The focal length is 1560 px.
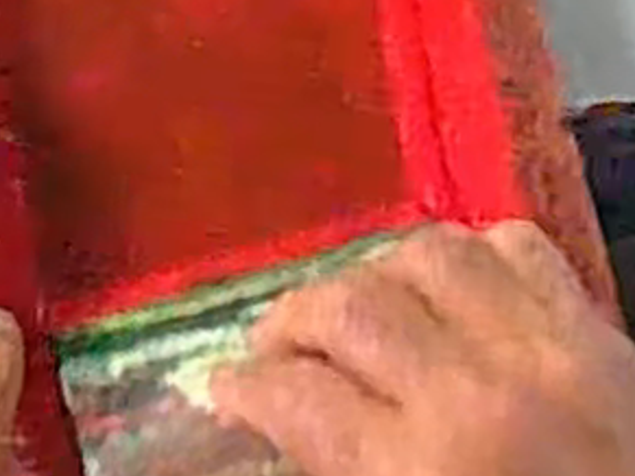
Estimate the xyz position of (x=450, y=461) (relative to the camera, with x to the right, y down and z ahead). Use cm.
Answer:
(3.1, 5.3, 37.3)

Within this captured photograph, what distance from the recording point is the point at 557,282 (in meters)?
0.42

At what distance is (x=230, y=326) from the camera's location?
469mm

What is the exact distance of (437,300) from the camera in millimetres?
407

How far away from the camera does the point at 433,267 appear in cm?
41.7

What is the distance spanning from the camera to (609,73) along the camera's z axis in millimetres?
531

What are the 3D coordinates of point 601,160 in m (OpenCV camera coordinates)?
(0.096, -0.026, 0.531)

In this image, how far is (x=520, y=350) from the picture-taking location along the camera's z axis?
1.287 ft

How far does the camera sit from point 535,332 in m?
0.40

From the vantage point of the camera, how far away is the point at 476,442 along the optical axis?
1.221ft

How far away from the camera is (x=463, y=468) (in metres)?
0.37
